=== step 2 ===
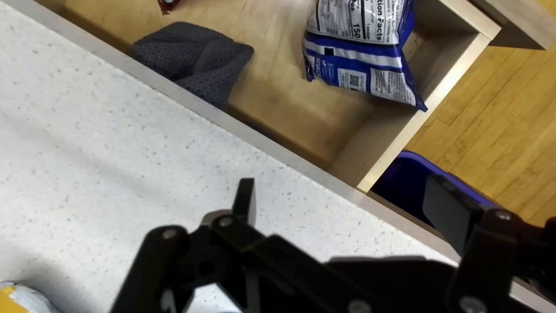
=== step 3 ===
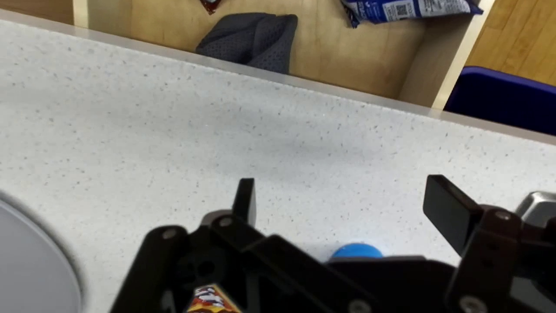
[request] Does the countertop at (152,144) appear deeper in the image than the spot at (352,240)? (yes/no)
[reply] no
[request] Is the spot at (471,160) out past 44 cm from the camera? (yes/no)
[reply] no
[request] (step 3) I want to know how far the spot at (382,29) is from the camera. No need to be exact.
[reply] 37 cm
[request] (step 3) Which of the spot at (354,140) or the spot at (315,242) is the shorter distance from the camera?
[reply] the spot at (354,140)
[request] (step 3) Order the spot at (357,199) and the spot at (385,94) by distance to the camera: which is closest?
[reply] the spot at (357,199)
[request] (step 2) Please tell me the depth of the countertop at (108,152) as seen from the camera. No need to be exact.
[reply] 23 cm
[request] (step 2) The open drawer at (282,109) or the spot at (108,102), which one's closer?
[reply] the spot at (108,102)
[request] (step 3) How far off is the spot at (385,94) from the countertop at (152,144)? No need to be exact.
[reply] 29 cm
